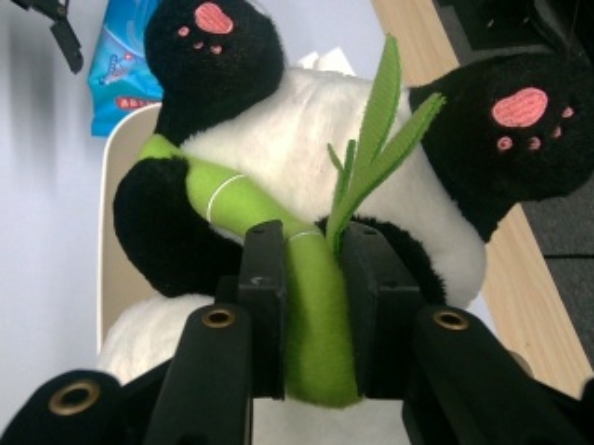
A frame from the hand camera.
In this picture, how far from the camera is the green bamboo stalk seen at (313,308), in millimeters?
88 millimeters
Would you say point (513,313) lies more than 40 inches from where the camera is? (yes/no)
No
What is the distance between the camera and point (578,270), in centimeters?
122.7 centimeters
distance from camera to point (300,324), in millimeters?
87 millimeters
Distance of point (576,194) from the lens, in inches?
51.8 inches
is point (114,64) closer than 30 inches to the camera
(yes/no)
Yes
